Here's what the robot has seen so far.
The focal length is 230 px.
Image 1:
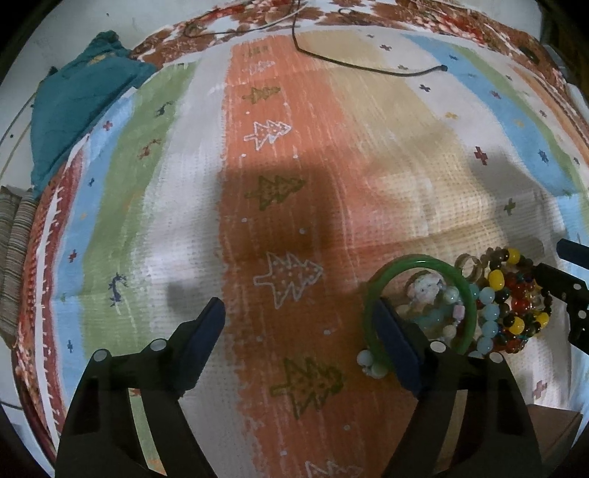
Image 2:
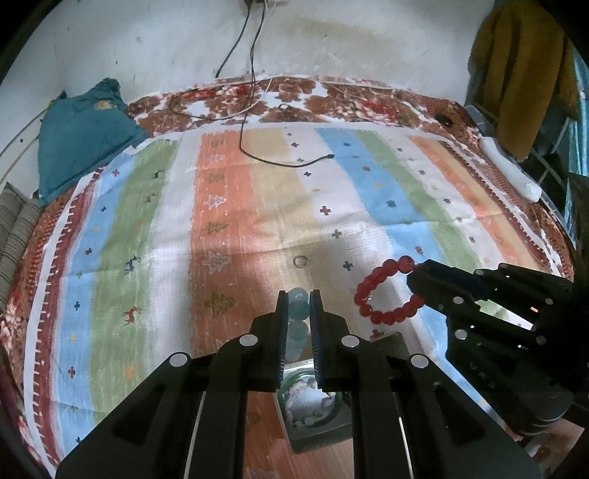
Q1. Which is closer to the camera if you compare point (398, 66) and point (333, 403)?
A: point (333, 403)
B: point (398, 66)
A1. A: point (333, 403)

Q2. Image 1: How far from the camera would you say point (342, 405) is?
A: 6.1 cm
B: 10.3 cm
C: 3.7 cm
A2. B: 10.3 cm

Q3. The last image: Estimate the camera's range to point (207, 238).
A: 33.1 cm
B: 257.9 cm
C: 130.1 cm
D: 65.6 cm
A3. A: 33.1 cm

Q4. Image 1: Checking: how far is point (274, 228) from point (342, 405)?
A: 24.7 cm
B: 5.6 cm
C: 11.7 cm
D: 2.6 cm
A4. C: 11.7 cm

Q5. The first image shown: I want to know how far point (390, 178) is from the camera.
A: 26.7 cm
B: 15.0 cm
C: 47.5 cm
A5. B: 15.0 cm

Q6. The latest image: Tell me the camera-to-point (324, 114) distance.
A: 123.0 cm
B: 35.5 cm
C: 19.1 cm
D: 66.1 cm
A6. D: 66.1 cm

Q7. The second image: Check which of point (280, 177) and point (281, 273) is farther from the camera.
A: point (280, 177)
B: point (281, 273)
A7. A: point (280, 177)

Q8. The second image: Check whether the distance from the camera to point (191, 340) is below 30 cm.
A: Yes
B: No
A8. A: Yes

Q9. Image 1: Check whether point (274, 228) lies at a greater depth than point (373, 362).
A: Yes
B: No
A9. A: Yes

